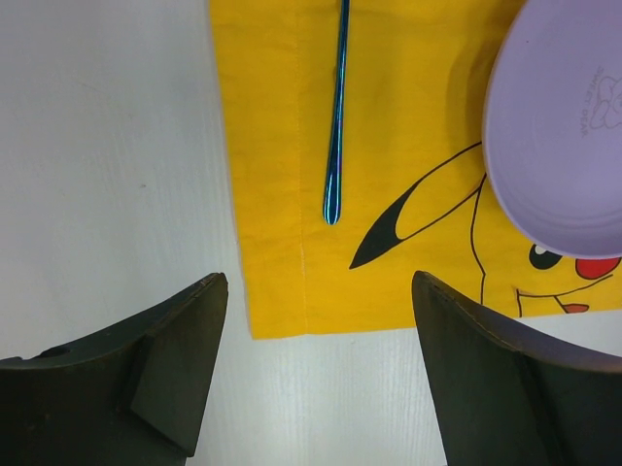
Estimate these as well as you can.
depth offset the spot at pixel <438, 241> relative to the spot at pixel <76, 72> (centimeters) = 6.4
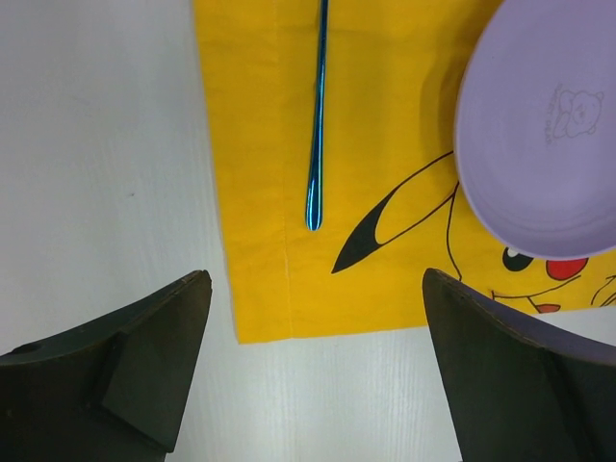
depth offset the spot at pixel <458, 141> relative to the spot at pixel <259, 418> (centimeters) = -9.5
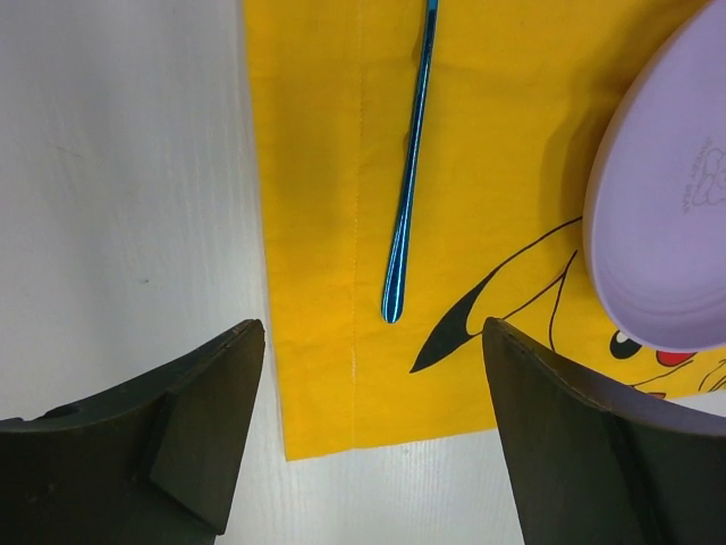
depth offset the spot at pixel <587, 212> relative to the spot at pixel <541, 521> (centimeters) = 11.0
